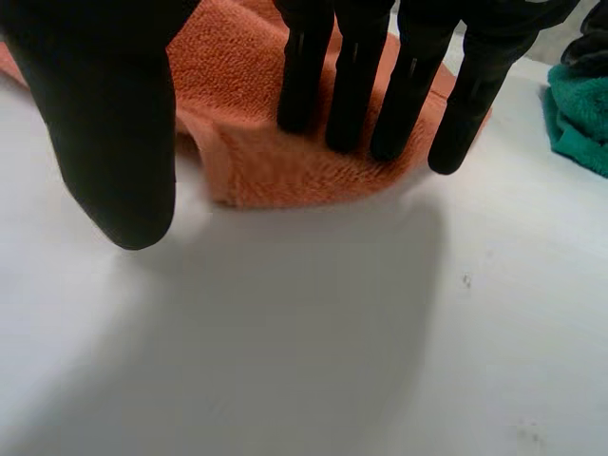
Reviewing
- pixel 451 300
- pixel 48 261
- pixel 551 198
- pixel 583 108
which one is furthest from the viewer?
pixel 583 108

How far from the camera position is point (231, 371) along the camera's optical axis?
0.097 meters

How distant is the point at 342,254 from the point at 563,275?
0.337ft

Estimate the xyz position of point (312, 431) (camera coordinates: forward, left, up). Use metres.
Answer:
(0.090, -0.003, -0.050)

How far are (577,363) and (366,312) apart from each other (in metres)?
0.075

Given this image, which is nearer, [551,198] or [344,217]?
[344,217]

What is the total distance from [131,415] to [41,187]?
9.0cm

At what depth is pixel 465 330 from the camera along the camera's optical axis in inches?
4.95

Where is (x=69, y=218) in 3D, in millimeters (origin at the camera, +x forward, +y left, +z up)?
(123, 77, 2)

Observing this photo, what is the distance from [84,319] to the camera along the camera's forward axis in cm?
9.8

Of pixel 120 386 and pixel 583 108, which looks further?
pixel 583 108

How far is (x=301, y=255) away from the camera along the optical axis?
0.441 ft

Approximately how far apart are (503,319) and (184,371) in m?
0.109

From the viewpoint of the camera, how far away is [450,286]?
0.460ft

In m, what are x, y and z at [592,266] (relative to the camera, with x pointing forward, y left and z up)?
(0.173, -0.136, -0.019)

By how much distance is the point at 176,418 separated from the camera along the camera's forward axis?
0.085 m

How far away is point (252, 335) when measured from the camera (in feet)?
0.347

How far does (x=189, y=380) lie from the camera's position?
0.092m

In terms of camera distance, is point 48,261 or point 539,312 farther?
point 539,312

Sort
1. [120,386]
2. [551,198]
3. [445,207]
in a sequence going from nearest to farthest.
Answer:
[120,386] → [445,207] → [551,198]

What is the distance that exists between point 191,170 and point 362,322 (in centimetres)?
9.3

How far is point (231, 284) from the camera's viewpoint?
11.8 cm
